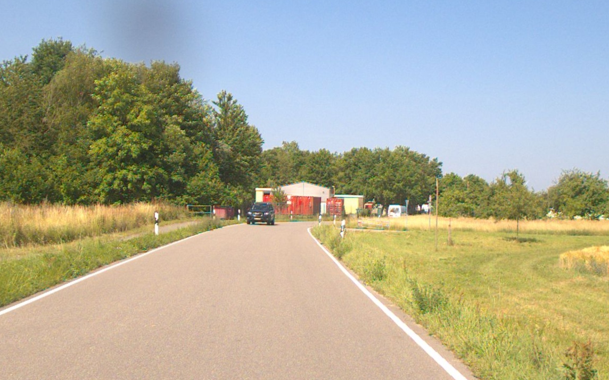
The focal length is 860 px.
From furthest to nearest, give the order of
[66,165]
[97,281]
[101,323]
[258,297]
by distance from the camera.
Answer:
[66,165] > [97,281] > [258,297] > [101,323]

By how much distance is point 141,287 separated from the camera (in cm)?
1568

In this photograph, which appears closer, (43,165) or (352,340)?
(352,340)

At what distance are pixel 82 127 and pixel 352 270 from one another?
60.9 meters

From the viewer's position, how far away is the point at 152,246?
29.8m

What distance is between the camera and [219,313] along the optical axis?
12028mm

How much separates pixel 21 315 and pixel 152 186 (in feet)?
212

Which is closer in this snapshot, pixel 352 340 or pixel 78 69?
pixel 352 340

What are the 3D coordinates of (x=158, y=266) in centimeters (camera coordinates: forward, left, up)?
(2129, 362, -180)

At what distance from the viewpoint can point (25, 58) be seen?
79.1 m

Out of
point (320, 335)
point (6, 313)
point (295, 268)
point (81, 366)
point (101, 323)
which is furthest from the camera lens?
point (295, 268)

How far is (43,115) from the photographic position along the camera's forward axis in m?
78.6

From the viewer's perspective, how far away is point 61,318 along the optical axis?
1150 cm

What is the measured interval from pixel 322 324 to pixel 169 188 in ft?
216

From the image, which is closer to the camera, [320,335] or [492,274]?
[320,335]

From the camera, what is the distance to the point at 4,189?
68.6 m

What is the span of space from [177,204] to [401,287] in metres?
63.1

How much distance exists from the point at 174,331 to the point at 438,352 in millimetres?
3173

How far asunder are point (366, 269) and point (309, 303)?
4.40 metres

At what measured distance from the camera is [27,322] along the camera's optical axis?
1097cm

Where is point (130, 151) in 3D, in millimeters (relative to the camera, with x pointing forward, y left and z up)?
(73859, 14978, 3166)

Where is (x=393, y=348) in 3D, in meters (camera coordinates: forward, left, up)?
(9.48, -0.98, -1.67)

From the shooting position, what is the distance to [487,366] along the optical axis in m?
8.14
